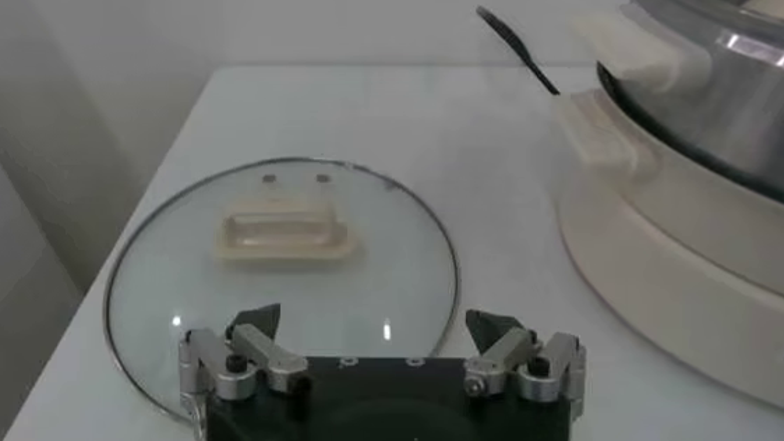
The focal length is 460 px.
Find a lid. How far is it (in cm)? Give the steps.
Position in the image: (308, 235)
Endpoints: (104, 318), (445, 233)
Apparent span = sqrt((445 - 104)^2 + (318 - 233)^2) = 351 px
True span: about 27.9 cm
Distance = focal length * true span / apparent span = 460 * 27.9 / 351 = 36.6 cm
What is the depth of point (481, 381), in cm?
14.9
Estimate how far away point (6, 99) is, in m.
0.691
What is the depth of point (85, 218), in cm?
84.7
